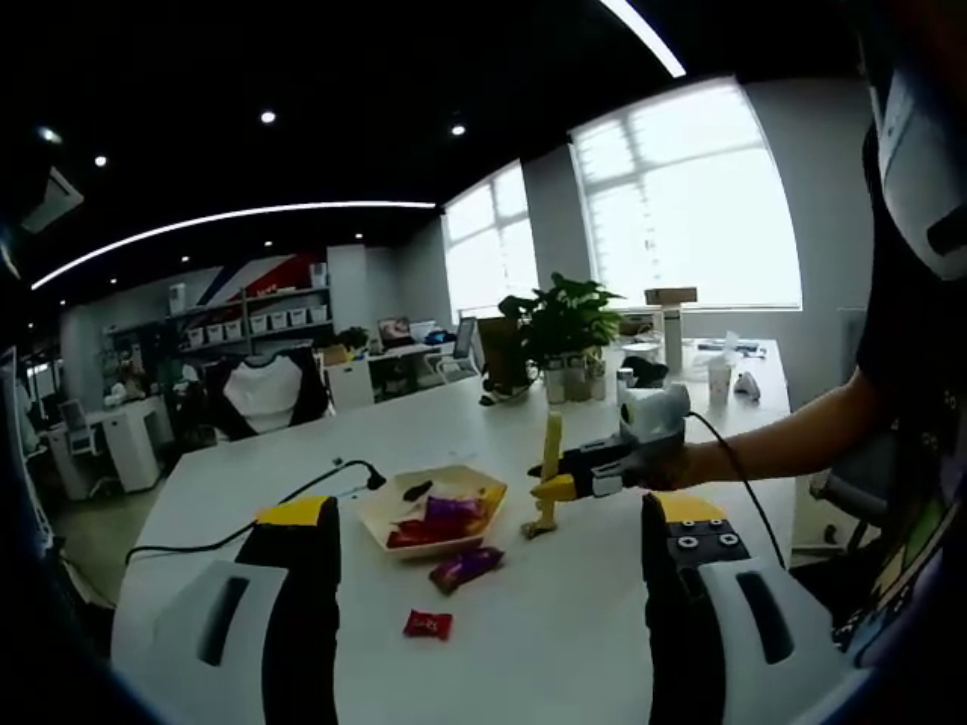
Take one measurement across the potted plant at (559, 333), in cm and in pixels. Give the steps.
Real size ≈ 30.1 cm
Edges: (534, 360), (603, 288)
Size in the image = √((603 - 534)² + (360 - 288)²) = 100 px
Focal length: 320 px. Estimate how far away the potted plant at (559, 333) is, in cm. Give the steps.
Depth = focal length × real size / size in the image = 320 × 30.1 / 100 = 96.3 cm
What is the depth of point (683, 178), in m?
1.71
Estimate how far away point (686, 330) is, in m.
2.00
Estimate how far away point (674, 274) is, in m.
1.99
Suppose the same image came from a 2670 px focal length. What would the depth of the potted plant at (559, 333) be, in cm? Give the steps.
Depth = focal length × real size / size in the image = 2670 × 30.1 / 100 = 803.7 cm
